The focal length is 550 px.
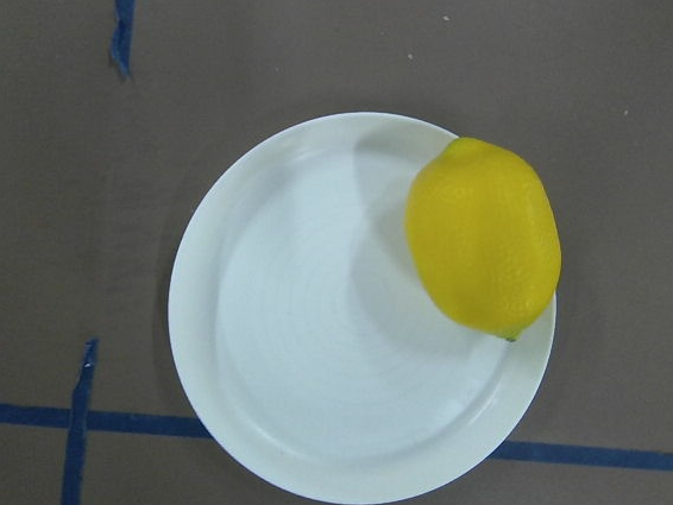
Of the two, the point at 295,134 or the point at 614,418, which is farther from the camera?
the point at 614,418

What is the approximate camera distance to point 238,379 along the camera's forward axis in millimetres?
274

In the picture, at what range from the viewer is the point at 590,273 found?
295 mm

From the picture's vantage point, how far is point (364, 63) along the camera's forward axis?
288 millimetres

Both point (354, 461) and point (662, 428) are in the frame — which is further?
point (662, 428)

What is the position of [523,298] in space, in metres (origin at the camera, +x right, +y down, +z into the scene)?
(0.082, 0.020, 0.240)

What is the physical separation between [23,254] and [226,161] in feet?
0.368

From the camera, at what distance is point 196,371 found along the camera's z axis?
27.1 centimetres

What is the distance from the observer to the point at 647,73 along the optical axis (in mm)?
297

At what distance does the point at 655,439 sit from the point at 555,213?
134 millimetres

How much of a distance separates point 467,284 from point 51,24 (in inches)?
9.56

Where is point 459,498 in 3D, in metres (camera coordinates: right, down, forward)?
(0.065, 0.130, 0.291)

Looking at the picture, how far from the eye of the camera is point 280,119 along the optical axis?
0.286 metres

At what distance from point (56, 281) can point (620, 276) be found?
0.295 m

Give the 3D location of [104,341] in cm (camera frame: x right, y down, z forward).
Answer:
(-11.8, 4.5, 28.1)

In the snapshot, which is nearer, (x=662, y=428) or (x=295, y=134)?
(x=295, y=134)

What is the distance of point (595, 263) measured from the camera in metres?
0.296

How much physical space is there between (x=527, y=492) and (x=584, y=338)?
0.287ft

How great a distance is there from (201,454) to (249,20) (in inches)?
8.83

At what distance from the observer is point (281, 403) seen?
0.276 metres

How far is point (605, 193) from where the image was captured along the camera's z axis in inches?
11.65
